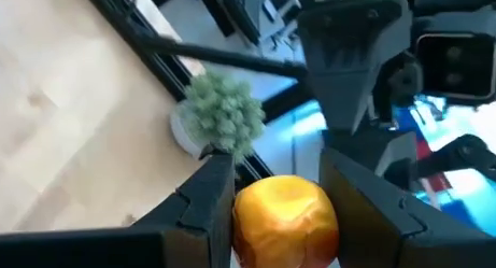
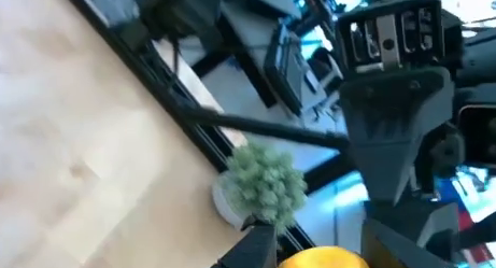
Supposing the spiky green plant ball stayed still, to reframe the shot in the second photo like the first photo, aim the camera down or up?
down
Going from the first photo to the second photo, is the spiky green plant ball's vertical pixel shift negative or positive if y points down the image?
positive
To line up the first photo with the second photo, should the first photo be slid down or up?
down
